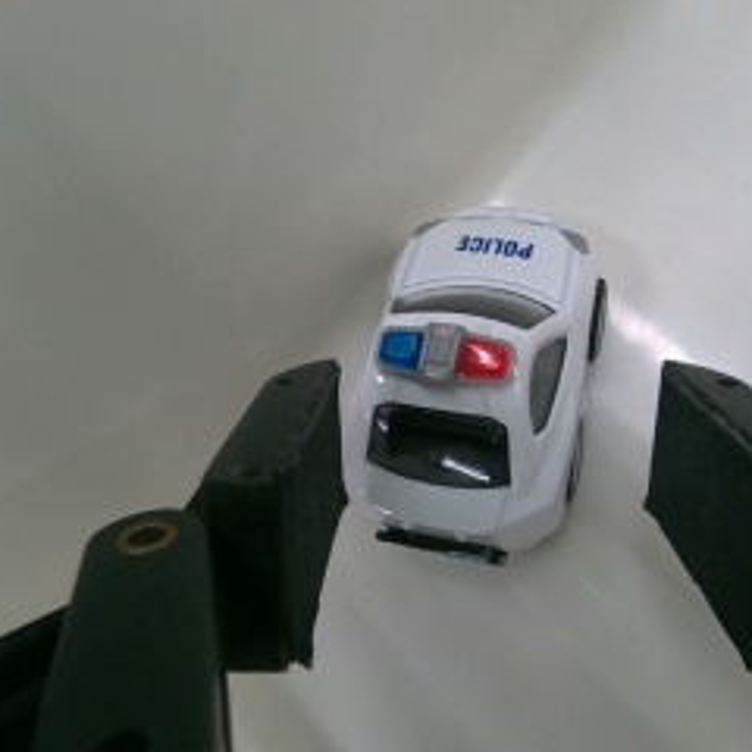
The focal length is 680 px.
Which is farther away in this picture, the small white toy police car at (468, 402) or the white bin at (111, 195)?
The more distant is the small white toy police car.
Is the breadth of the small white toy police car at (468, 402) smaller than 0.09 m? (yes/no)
yes
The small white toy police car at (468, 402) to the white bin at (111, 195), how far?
62 mm
